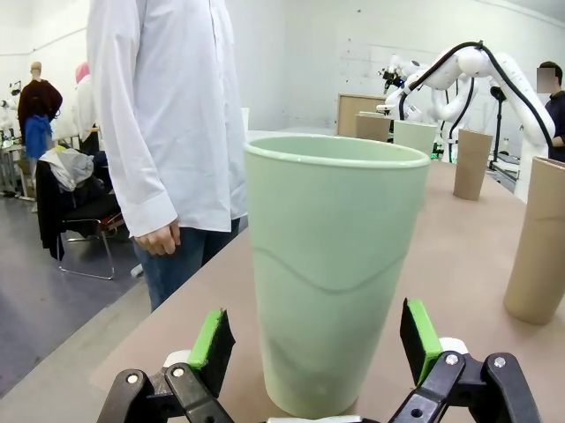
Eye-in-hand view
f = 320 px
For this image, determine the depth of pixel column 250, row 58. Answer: Pixel column 250, row 58 has a depth from the camera of 256 cm.
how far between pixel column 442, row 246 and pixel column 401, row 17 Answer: The distance of pixel column 442, row 246 from pixel column 401, row 17 is about 376 cm.
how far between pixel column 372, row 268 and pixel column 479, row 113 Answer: The vector from pixel column 372, row 268 to pixel column 479, row 113 has a length of 341 cm.
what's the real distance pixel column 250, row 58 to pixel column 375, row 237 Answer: Measured point to point, pixel column 250, row 58 and pixel column 375, row 237 are 284 cm apart.
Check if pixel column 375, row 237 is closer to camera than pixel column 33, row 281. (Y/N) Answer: Y
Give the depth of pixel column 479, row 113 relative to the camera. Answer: As far as I can tell, pixel column 479, row 113 is 269 cm from the camera.
